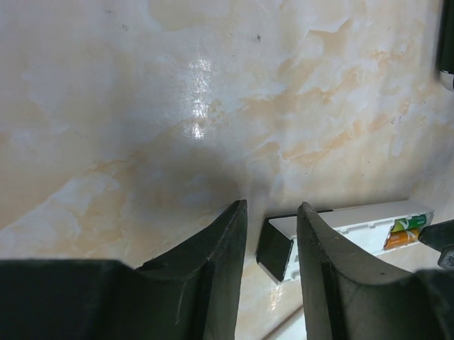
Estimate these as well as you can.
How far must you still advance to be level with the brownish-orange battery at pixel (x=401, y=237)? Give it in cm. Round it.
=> Around 2 cm
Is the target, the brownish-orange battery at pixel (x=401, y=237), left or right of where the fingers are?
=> Right
